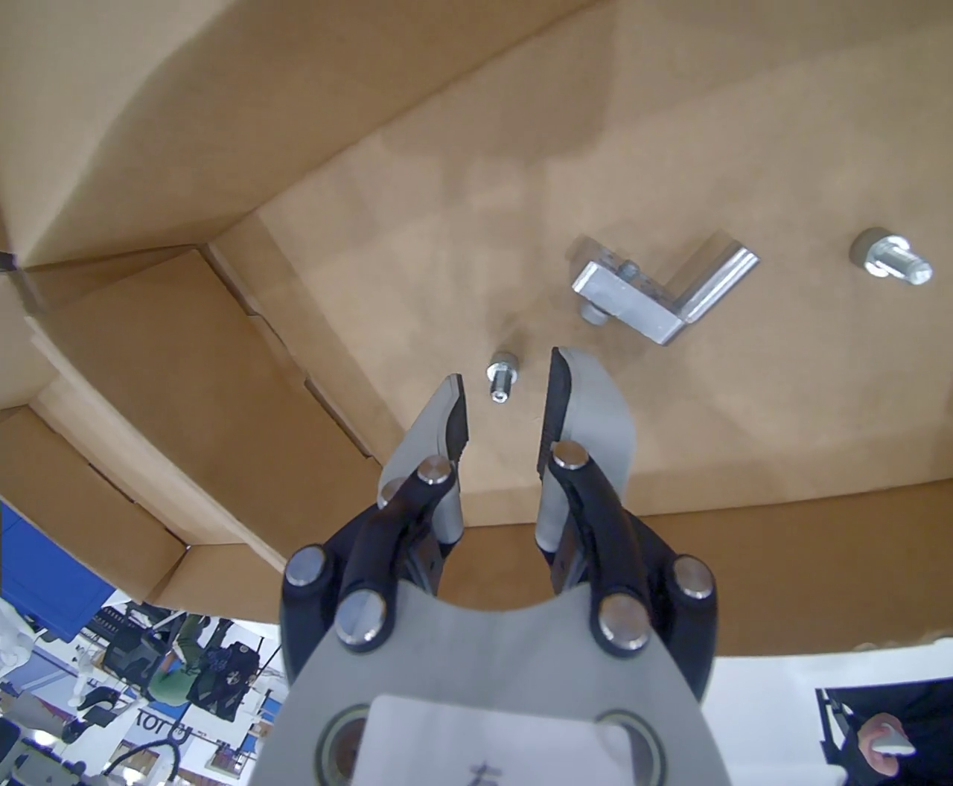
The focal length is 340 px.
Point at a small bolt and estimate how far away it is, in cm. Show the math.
Location: (504, 367)
Edges: (502, 351), (502, 403)
Apparent size = 403 - 351 = 52 px
True size ≈ 2.2 cm
Depth = focal length * true size / apparent size = 340 * 2.2 / 52 = 14.4 cm
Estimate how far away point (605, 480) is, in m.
0.080
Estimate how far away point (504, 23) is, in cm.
8.4
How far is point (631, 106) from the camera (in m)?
0.093
